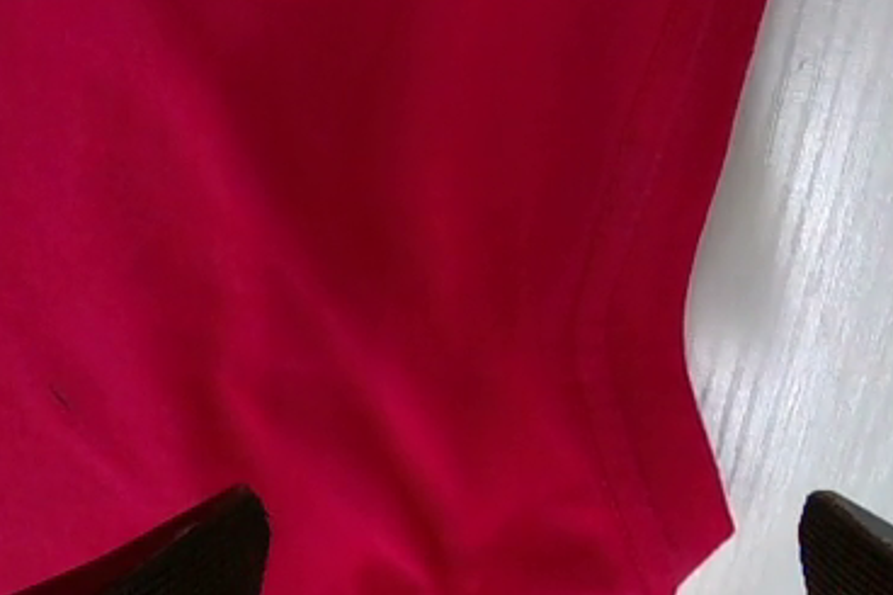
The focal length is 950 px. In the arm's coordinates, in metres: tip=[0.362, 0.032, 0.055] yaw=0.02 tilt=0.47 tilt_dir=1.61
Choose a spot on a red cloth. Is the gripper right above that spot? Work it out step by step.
Red cloth: pixel (219, 146)
Going straight down, the gripper lands at: (532, 407)
Error right in the image ~ -0.055 m
Error up in the image ~ 0.049 m
Image right, in the arm's axes = (cos(yaw), sin(yaw)) = (cos(0.02), sin(0.02)) = (1.000, 0.020)
Image up, in the arm's axes = (-sin(yaw), cos(yaw)) = (-0.020, 1.000)
Move = error right * image right + error up * image up = -0.055 * (1.000, 0.020) + 0.049 * (-0.020, 1.000) = (-0.056, 0.048) m
New position = tip + move = (0.362, 0.032) + (-0.056, 0.048) = (0.306, 0.080) m
Distance to move = sqrt((-0.056)**2 + 0.048**2) = 0.074 m
Lined up (within 0.02 m)? 0.074 >= 0.02, so no
